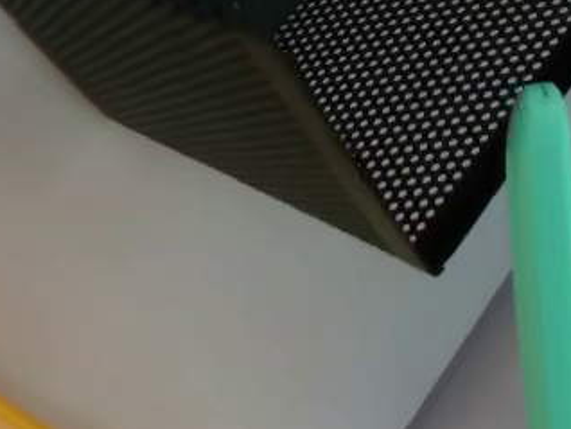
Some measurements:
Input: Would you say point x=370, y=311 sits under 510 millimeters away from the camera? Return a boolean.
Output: True
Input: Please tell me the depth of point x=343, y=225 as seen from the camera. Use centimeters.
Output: Point x=343, y=225 sits 21.3 centimeters from the camera.
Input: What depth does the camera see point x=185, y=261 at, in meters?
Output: Point x=185, y=261 lies at roughly 0.312 meters from the camera.
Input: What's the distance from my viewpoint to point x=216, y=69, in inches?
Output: Along the camera's viewing axis, point x=216, y=69 is 7.1 inches out.
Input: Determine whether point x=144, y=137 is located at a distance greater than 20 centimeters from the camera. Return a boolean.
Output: True
